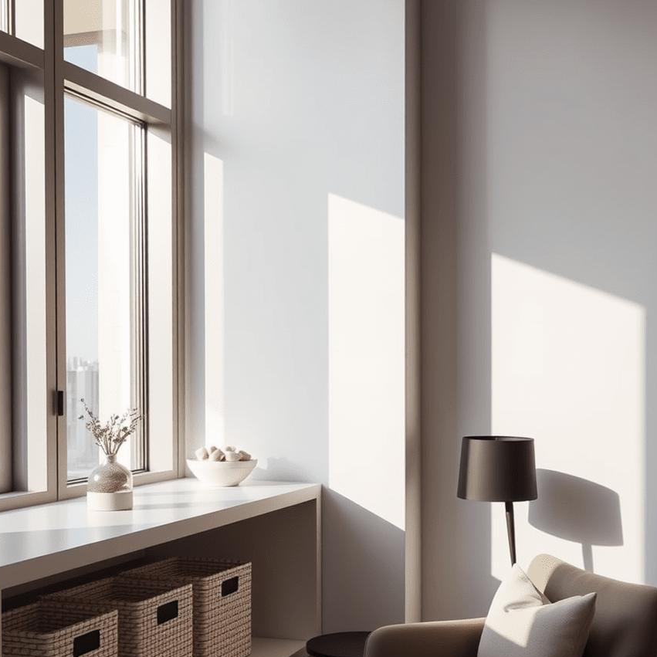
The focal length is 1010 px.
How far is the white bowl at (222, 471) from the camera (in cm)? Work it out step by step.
Opposite edges: (187, 466), (256, 466)
True size ≈ 24.1 cm
Apparent size = 256 - 187 = 69 px
Depth = focal length × true size / apparent size = 1010 × 24.1 / 69 = 352.8 cm
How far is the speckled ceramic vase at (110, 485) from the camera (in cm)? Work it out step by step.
Opposite edges: (116, 453), (116, 510)
True size ≈ 16.7 cm
Apparent size = 510 - 453 = 57 px
Depth = focal length × true size / apparent size = 1010 × 16.7 / 57 = 295.9 cm
